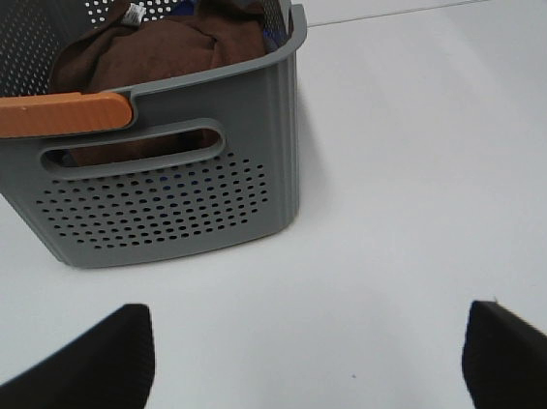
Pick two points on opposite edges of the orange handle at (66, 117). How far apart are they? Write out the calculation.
Actual span ~ 2.5 cm
Opposite edges: (65, 93), (68, 135)
Apparent span = sqrt((68 - 65)**2 + (135 - 93)**2) = 42 px
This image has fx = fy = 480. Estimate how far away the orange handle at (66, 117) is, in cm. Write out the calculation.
Distance from the camera = focal length * actual span / apparent span = 480 * 2.5 / 42 = 28.6 cm
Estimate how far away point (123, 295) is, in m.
0.417
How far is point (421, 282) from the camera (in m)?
0.418
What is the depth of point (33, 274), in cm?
43.3
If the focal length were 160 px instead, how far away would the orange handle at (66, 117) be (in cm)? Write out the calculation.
Distance from the camera = focal length * actual span / apparent span = 160 * 2.5 / 42 = 9.5 cm
